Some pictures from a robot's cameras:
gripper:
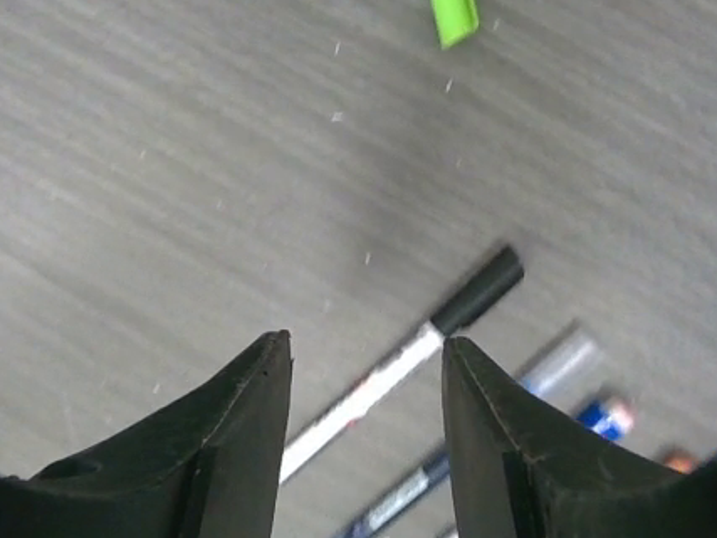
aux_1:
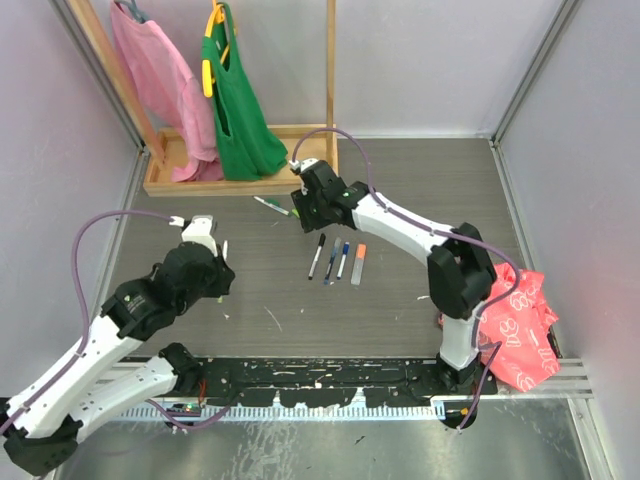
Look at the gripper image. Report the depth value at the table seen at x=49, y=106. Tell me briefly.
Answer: Somewhere near 25.9 centimeters.
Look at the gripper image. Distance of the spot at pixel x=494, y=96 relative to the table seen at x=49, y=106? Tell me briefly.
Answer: About 17.1 centimeters.
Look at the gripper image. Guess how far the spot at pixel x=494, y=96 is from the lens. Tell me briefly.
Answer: 23.7 centimeters.
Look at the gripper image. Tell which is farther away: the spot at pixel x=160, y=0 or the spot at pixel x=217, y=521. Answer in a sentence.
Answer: The spot at pixel x=160, y=0 is deeper.
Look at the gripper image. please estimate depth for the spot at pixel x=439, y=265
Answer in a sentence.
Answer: It's roughly 25.1 centimeters from the lens.
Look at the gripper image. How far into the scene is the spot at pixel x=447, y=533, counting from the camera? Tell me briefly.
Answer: 27.0 centimeters.
